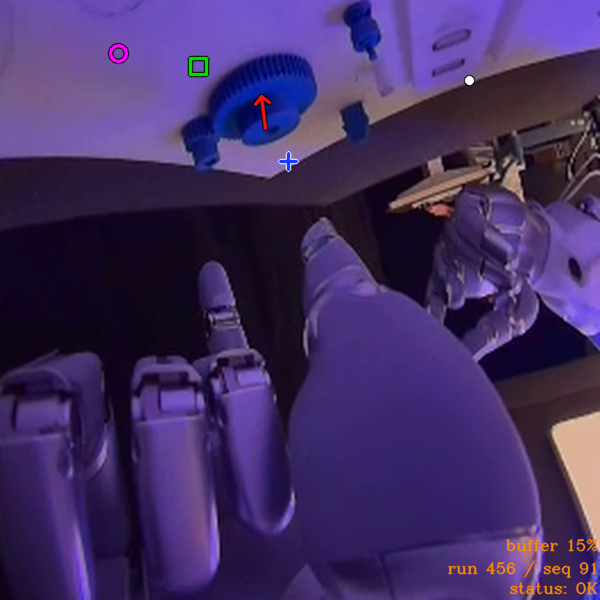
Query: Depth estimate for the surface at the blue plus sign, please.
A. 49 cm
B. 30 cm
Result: B
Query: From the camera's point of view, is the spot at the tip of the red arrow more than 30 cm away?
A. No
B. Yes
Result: A
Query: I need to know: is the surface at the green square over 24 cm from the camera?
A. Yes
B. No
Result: B
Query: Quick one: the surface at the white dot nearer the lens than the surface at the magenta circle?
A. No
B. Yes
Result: A
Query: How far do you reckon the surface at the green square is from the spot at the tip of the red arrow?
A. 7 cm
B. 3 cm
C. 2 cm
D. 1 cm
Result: B
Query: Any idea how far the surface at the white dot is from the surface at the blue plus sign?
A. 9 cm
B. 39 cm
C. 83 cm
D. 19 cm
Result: D
